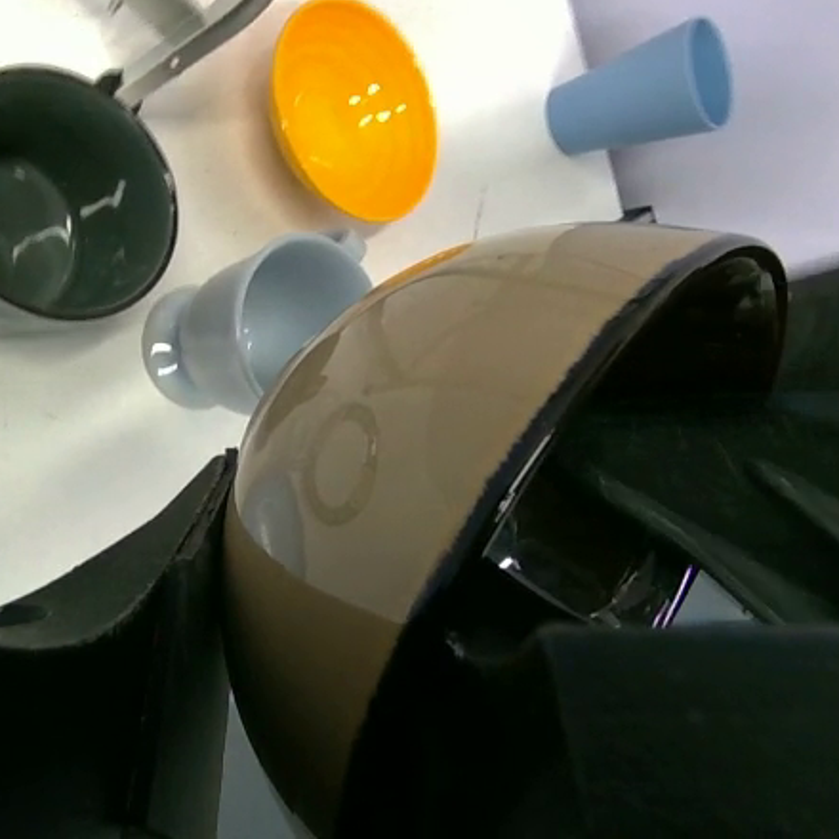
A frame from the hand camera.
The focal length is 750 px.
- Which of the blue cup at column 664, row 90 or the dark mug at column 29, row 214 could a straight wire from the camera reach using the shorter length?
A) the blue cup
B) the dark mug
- B) the dark mug
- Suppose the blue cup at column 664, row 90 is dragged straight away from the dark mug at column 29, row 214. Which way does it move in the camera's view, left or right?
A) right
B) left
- A) right
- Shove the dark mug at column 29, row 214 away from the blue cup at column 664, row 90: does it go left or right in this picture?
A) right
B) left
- B) left
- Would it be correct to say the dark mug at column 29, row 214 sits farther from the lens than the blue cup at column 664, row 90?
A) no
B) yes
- A) no
